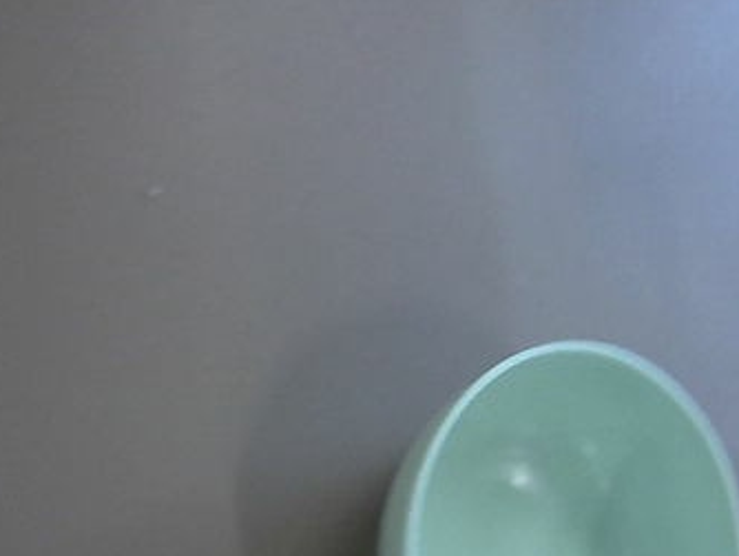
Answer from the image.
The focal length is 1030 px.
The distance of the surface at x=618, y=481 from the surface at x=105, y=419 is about 185 mm.
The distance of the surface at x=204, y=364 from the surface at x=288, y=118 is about 97 mm.
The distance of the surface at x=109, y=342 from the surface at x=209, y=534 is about 69 mm.
